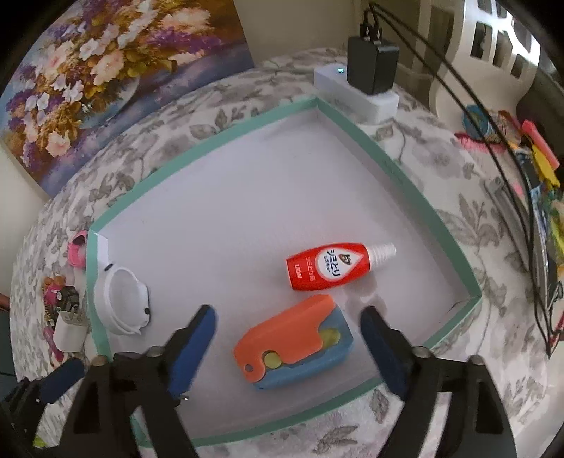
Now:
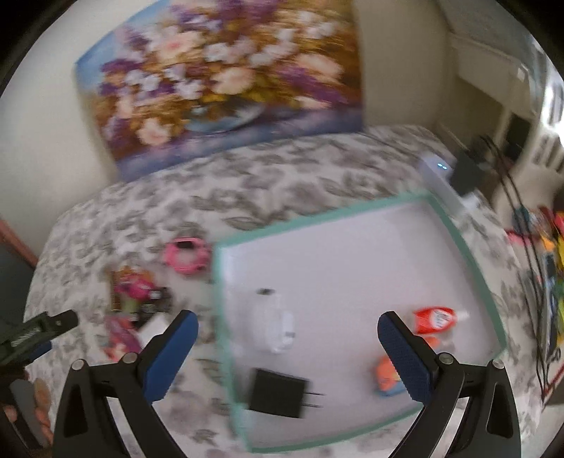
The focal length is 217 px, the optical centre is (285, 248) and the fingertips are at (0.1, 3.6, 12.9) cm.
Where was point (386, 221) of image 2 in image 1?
[260, 144]
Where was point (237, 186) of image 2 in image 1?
[121, 165]
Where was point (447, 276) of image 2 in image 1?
[358, 196]
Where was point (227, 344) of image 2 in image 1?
[100, 331]
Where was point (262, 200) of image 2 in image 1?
[135, 171]
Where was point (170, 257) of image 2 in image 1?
[70, 256]
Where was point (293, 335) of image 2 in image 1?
[148, 311]
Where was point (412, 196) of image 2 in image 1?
[293, 106]
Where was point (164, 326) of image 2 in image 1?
[63, 324]
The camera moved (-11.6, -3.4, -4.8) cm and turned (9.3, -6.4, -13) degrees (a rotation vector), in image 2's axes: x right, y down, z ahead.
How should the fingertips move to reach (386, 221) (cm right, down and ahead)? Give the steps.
Match in image 1: (260, 144)
Lens distortion: too large to triangulate
Estimated depth ~ 25.9 cm
Right of the camera ~ 13.1 cm
Down from the camera ~ -3.5 cm
From the fingertips = (right, down, depth) - fingertips = (13.1, -3.5, 25.9) - (0.1, 3.6, 12.9) = (13.0, -7.1, 13.0) cm
Between the fingers? no
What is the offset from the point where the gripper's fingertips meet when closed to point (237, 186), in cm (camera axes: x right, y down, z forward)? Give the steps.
Match in image 1: (121, 165)
Lens distortion: too large to triangulate
Estimated depth ~ 34.0 cm
Right of the camera ~ -7.9 cm
Down from the camera ~ -10.2 cm
From the fingertips = (right, down, depth) - fingertips = (-7.9, -10.2, 34.0) - (0.1, 3.6, 12.9) = (-8.0, -13.8, 21.1) cm
Between the fingers? no
